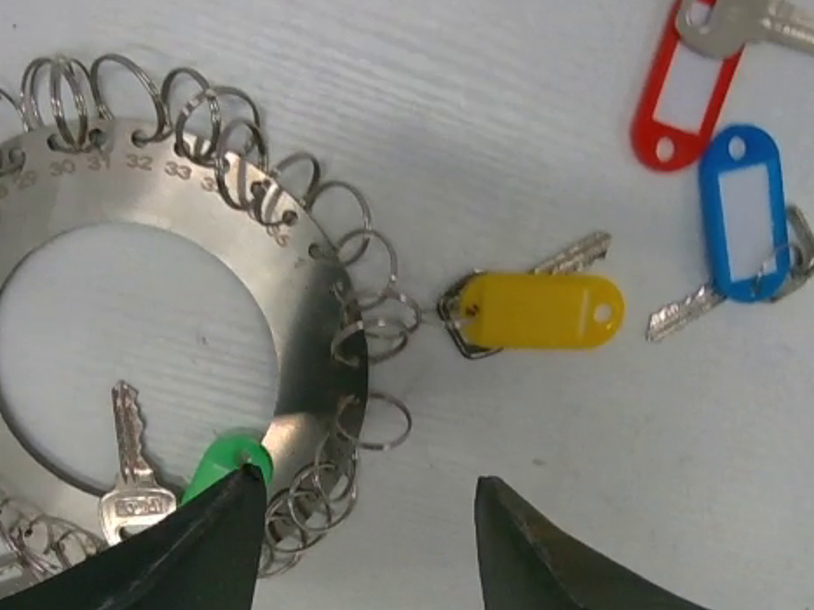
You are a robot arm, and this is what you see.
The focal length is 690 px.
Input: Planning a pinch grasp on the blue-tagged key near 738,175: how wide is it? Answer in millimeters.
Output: Close to 22 millimetres.
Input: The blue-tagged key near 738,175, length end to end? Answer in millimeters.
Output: Somewhere around 48 millimetres.
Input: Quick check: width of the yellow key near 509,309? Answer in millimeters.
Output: Best guess: 21 millimetres.
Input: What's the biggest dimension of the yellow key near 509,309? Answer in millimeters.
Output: Best guess, 49 millimetres.
